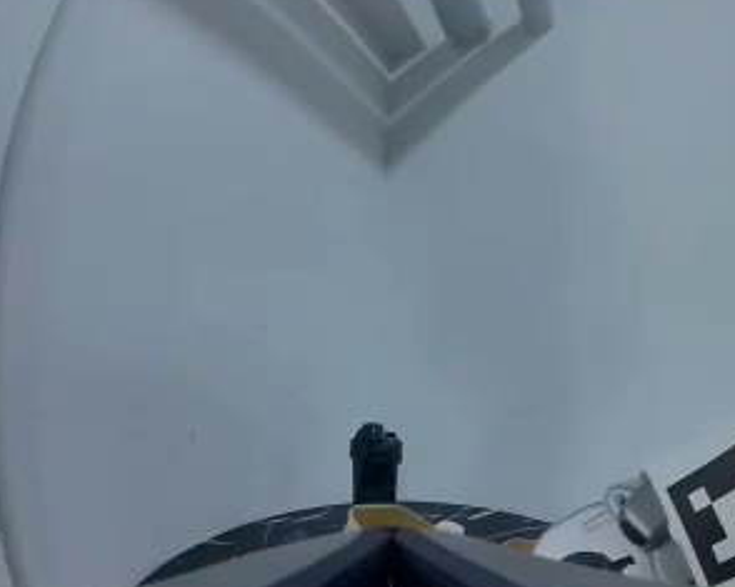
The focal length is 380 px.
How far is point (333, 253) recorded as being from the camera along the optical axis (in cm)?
92.0

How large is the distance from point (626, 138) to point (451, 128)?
0.49 meters

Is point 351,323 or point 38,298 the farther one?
point 351,323

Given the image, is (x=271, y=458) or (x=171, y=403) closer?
(x=171, y=403)

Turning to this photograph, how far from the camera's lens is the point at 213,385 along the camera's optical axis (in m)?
0.59

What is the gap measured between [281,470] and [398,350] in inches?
19.34

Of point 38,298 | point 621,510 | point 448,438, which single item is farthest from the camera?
point 448,438

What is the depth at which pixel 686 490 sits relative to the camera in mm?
124

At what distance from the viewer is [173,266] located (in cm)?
54.6

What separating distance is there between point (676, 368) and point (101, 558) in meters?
1.13

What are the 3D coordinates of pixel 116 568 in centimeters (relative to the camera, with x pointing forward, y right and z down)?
(38.9, -35.8, 37.0)

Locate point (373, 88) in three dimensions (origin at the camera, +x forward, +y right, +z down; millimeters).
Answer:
(1152, 16, -657)

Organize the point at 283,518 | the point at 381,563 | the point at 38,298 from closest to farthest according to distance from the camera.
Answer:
the point at 381,563, the point at 38,298, the point at 283,518

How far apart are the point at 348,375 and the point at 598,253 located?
695mm

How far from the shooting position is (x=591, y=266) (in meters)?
0.84

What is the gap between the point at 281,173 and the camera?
768mm

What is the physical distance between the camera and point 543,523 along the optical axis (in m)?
0.62

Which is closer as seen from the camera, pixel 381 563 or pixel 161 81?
pixel 381 563

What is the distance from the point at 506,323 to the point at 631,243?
1.205ft

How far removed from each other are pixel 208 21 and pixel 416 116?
2.348ft

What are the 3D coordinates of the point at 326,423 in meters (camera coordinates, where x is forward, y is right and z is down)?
(0.846, -0.099, 0.303)

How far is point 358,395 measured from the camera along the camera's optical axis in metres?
0.98

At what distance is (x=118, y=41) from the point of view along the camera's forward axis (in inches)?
17.84
